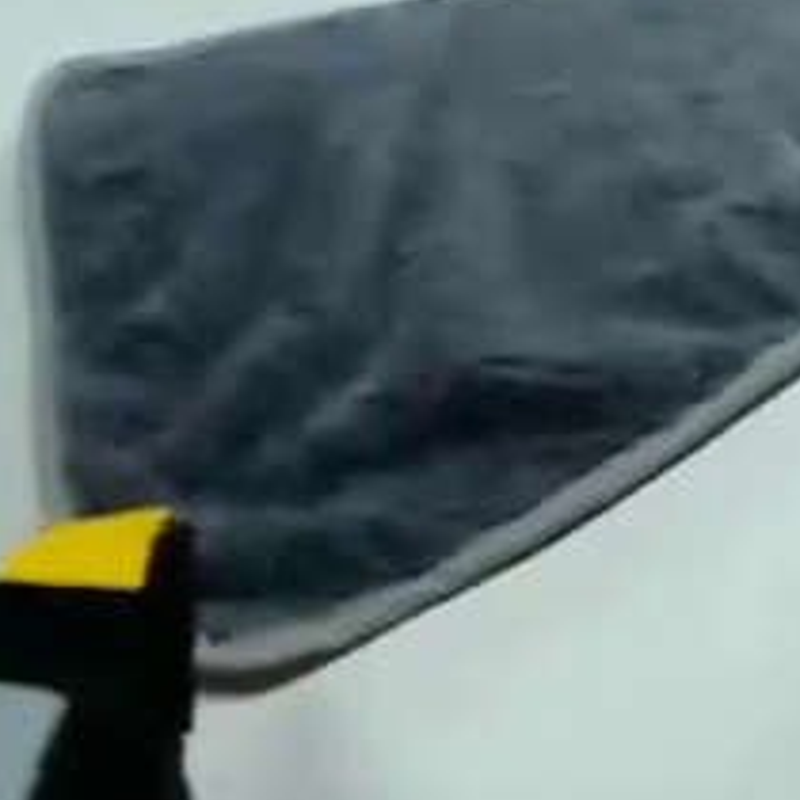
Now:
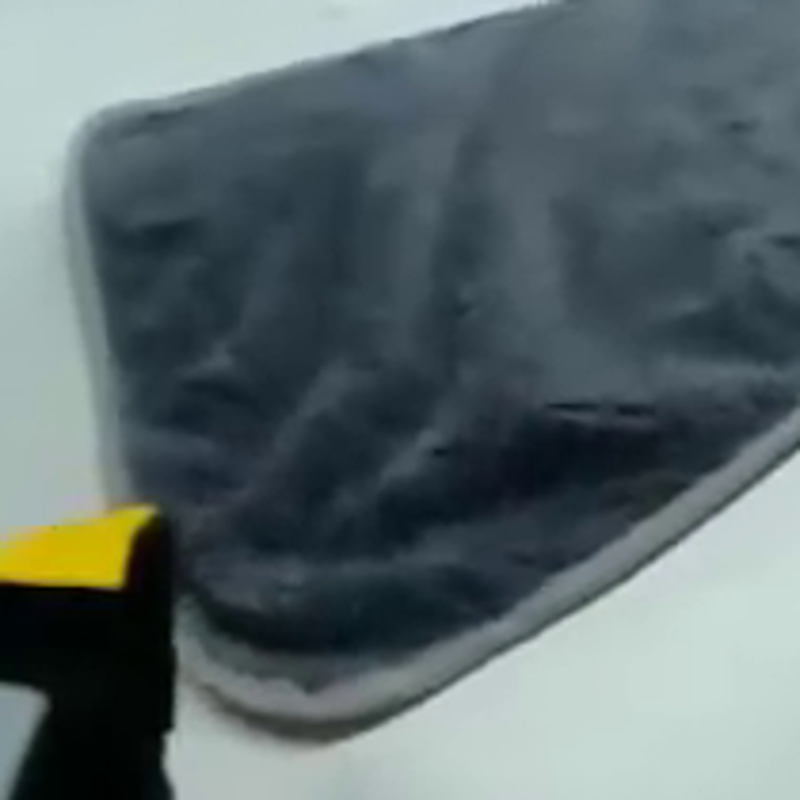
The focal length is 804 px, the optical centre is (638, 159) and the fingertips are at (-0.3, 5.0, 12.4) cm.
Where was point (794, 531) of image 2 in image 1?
[737, 499]
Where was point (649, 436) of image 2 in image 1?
[589, 395]
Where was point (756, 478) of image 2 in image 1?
[699, 442]
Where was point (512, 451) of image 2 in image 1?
[445, 404]
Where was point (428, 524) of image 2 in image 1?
[355, 473]
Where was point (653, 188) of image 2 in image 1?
[609, 154]
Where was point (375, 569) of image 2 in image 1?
[297, 517]
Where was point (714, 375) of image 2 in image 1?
[663, 337]
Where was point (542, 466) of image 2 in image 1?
[476, 420]
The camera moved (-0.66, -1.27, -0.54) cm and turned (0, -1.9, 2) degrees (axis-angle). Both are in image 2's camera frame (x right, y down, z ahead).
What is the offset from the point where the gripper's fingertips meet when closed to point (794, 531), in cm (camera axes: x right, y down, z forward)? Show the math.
In image 1: (737, 499)
Lens distortion: too large to triangulate
Depth ≈ 17.9 cm
Right of the camera ≈ 3.8 cm
Down from the camera ≈ 9.1 cm
From the fingertips = (right, down, depth) - fingertips = (3.8, 9.1, 17.9) - (-0.3, 5.0, 12.4) = (4.1, 4.1, 5.5) cm
Between the fingers? no
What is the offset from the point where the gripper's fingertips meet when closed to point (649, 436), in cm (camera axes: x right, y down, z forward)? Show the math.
In image 1: (589, 395)
Lens distortion: too large to triangulate
Depth ≈ 19.7 cm
Right of the camera ≈ 0.3 cm
Down from the camera ≈ 7.1 cm
From the fingertips = (right, down, depth) - fingertips = (0.3, 7.1, 19.7) - (-0.3, 5.0, 12.4) = (0.6, 2.1, 7.3) cm
Between the fingers? no
